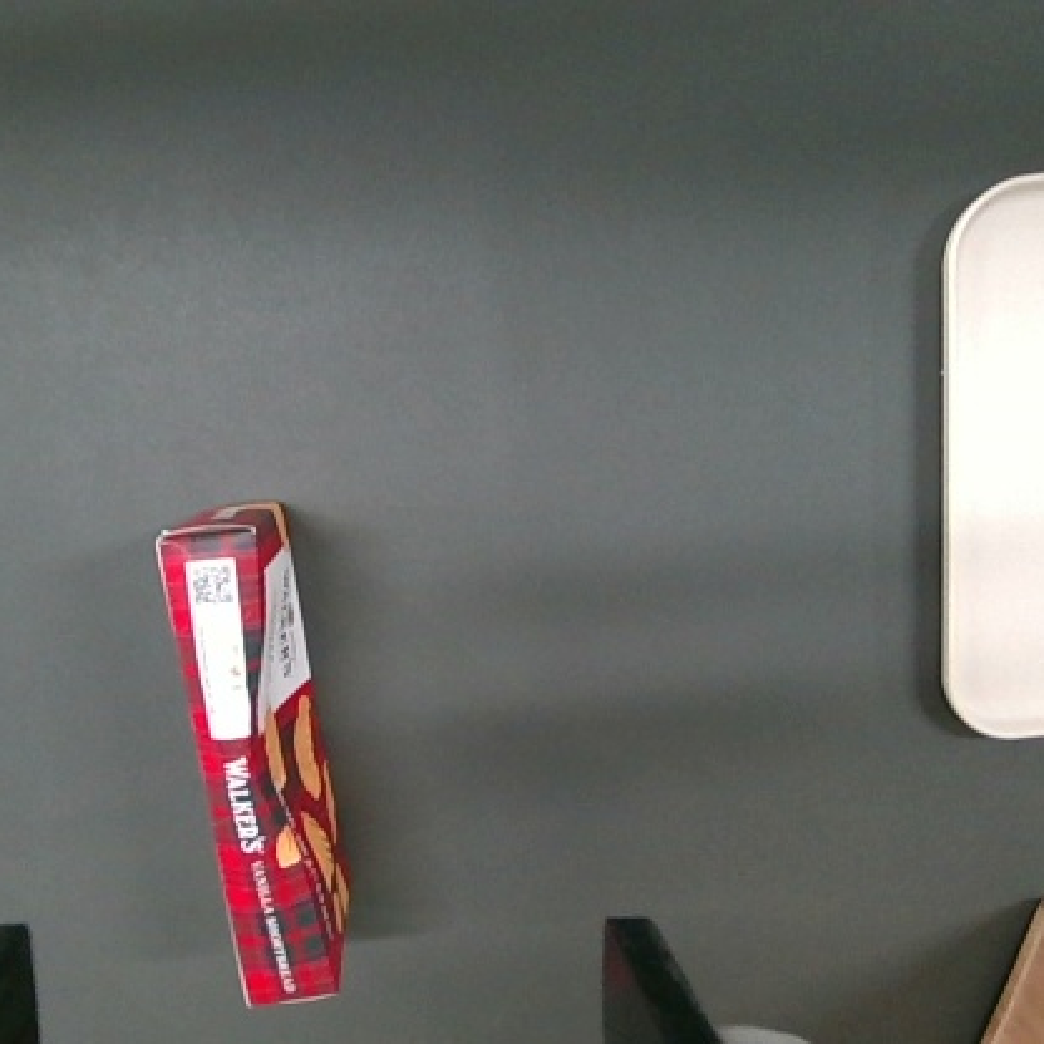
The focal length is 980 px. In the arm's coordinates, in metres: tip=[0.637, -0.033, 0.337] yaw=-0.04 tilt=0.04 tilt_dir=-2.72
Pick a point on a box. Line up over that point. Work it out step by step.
Box: pixel (229, 558)
Where the gripper would land: (377, 599)
Error right in the image ≈ -0.054 m
Error up in the image ≈ 0.034 m
Image right, in the arm's axes = (cos(yaw), sin(yaw)) = (cos(-0.04), sin(-0.04)) = (0.999, -0.040)
Image up, in the arm's axes = (-sin(yaw), cos(yaw)) = (0.040, 0.999)
Move = error right × image right + error up × image up = -0.054 × (0.999, -0.040) + 0.034 × (0.040, 0.999) = (-0.053, 0.036) m
Target = tip + move = (0.637, -0.033) + (-0.053, 0.036) = (0.584, 0.003) m
Distance to move = √((-0.053)² + 0.036²) = 0.064 m
Lined up before moving (within 0.02 m)? 0.064 ≥ 0.02, so no
